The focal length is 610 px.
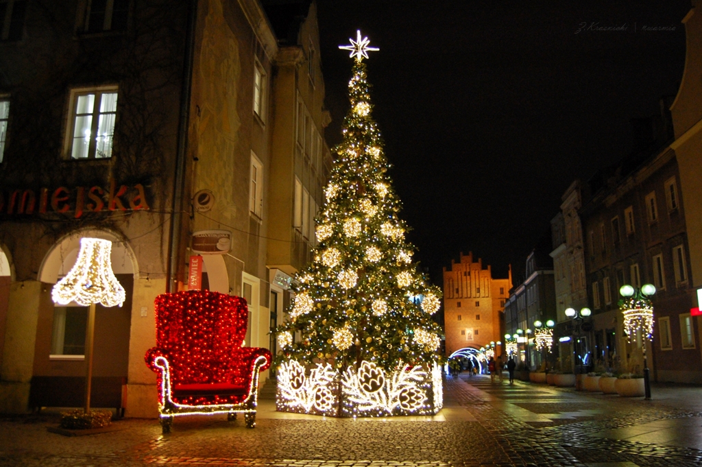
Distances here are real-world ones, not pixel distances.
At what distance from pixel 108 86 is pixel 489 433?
11083 mm

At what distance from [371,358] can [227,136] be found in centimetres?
690

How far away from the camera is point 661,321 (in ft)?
94.1

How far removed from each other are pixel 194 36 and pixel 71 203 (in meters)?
4.61

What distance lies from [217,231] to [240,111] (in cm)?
487

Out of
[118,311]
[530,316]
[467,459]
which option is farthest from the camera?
[530,316]

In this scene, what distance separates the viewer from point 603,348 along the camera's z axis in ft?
121

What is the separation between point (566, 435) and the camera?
947 cm

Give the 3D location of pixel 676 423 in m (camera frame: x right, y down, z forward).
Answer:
(5.85, 3.41, 10.87)

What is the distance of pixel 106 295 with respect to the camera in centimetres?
1046

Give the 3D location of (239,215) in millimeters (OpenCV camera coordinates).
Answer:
(-3011, -482, 16359)

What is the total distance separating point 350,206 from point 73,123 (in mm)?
6751

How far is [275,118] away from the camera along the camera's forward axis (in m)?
19.9

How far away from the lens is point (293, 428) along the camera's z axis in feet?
32.9

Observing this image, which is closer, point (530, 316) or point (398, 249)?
point (398, 249)

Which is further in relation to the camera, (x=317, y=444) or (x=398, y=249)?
(x=398, y=249)

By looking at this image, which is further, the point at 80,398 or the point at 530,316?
the point at 530,316

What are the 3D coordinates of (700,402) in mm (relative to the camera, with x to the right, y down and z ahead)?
(8687, 4211, 15055)

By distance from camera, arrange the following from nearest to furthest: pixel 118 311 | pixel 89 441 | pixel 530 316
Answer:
pixel 89 441, pixel 118 311, pixel 530 316

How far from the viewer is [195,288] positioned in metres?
12.8

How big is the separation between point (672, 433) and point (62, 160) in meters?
13.2

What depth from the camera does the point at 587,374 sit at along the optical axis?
73.4 ft

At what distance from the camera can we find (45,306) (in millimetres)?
13109
